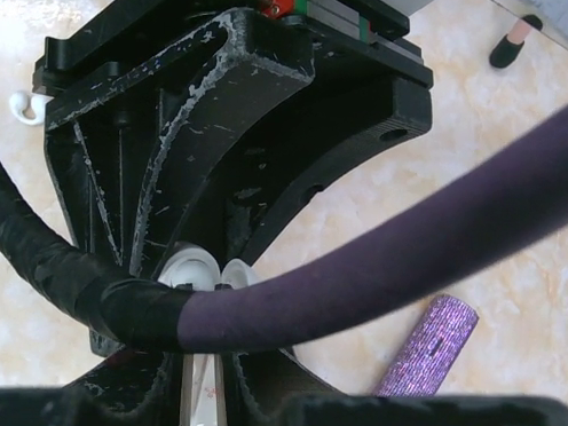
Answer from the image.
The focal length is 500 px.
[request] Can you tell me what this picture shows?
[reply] It shows a scuffed black gripper with a thick dark cable across it, above a cream marbled surface with a few small items lying around.
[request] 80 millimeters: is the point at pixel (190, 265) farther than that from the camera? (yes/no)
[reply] yes
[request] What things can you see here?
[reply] Black gripper, dark cable, white earbuds, sparkly purple object, black-and-pink object
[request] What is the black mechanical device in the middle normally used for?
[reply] It is a gripper, used for grasping and holding objects.
